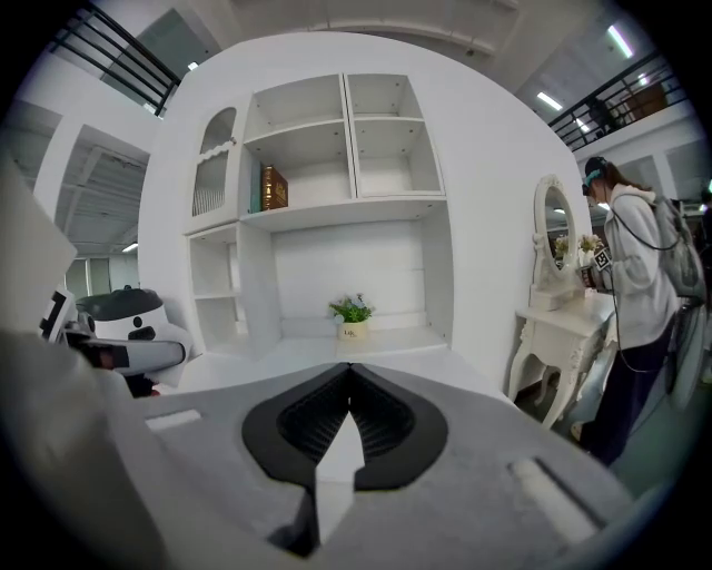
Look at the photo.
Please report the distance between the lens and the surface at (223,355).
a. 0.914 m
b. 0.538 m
b.
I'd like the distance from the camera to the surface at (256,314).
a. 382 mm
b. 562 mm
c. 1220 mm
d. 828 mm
b.
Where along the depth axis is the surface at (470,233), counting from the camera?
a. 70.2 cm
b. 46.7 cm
a.
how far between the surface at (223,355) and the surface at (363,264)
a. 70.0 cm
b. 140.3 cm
a.
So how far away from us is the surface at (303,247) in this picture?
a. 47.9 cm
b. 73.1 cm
b.
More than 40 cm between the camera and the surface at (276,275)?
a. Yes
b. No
a.
